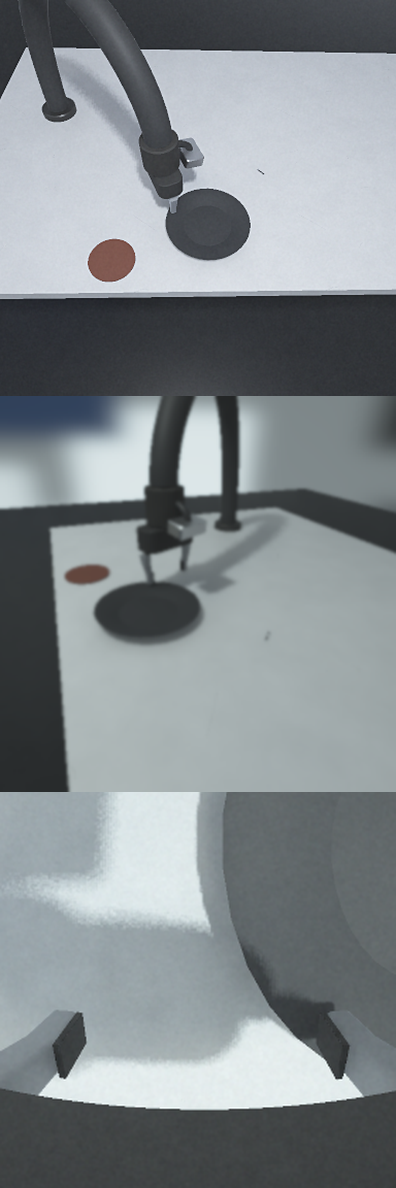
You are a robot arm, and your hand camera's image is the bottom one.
distance from camera to pixel (x=276, y=836) (centimeters)? Round it. Write numbers in words.
Ten centimetres

Given 31 centimetres, is pixel (x=236, y=1042) nearer the camera than that?
Yes

the camera and pixel (x=157, y=1047) more than 7 centimetres apart?
Yes

Please report the distance between the lens and pixel (x=128, y=971). Give it in centimeters. Round it. Write numbers in words.
Thirteen centimetres

Which is farther away in this picture, pixel (x=163, y=1071) or pixel (x=357, y=909)?
Pixel (x=163, y=1071)

From this vantage point, how far off is pixel (x=154, y=911) (centimeters)? Round it. Write numbers in words.
Twelve centimetres

